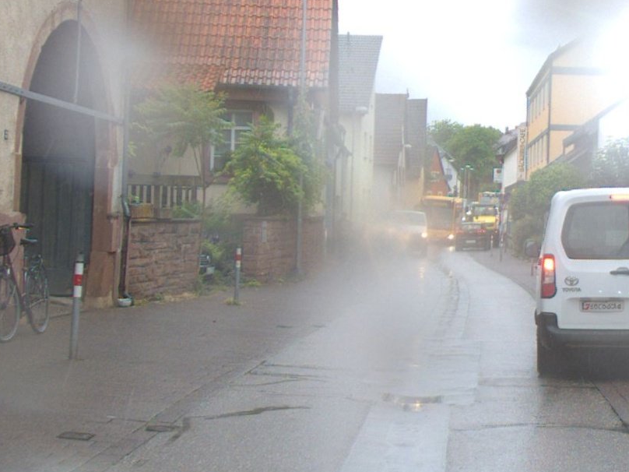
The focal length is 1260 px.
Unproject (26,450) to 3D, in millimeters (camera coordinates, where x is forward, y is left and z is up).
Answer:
(7903, 1720, -1233)

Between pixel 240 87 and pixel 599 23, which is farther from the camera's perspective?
pixel 599 23

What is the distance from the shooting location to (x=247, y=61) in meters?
29.9

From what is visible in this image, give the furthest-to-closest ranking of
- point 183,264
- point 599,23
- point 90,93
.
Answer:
point 599,23 → point 183,264 → point 90,93

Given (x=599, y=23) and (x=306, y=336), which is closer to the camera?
(x=306, y=336)

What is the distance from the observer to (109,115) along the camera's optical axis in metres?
18.6

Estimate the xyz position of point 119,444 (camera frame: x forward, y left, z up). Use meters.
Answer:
(8.23, 1.22, -1.26)

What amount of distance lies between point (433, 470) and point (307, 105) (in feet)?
68.2

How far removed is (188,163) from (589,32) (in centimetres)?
3773

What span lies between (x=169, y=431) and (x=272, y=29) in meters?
22.6

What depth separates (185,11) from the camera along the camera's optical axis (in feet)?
101

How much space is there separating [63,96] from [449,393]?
9.53 meters

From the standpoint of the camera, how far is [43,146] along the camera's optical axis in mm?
19008

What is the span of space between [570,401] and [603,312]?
1.01 m

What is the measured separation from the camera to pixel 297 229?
28.3m

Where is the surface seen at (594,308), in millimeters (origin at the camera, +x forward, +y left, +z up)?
(11764, -2659, -661)

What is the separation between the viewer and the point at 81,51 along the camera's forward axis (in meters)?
18.3

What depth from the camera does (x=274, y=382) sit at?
11.4m

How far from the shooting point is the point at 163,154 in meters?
28.4

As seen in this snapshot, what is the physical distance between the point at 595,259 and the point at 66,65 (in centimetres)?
1001

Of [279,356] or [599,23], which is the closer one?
[279,356]

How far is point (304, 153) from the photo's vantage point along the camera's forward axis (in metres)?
28.0

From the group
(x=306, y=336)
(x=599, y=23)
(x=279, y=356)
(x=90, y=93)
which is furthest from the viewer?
(x=599, y=23)
